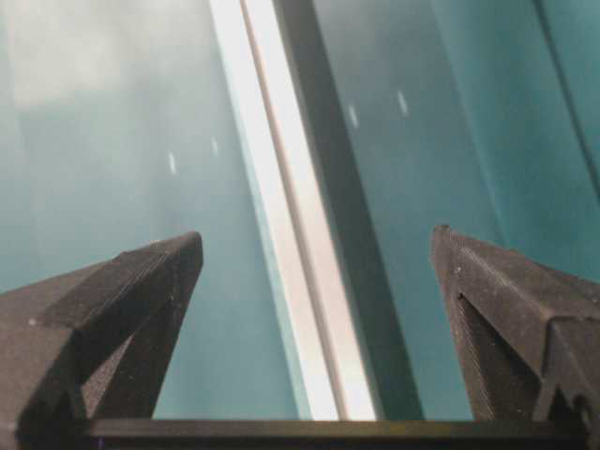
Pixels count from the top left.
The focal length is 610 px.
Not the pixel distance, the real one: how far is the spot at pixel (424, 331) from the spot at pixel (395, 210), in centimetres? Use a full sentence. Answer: In the real scene, the spot at pixel (424, 331) and the spot at pixel (395, 210) are separated by 7 centimetres, point to point.
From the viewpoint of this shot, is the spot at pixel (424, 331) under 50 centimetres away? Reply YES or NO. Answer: YES
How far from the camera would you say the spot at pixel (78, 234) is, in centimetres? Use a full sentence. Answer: In this image, the depth of the spot at pixel (78, 234) is roughly 38 centimetres.
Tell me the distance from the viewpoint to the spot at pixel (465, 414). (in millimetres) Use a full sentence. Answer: Looking through the camera, the spot at pixel (465, 414) is about 326 millimetres away.
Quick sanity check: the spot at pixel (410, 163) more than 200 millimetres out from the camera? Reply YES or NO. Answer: YES
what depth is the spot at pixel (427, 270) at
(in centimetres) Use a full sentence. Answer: The spot at pixel (427, 270) is at a depth of 34 centimetres.
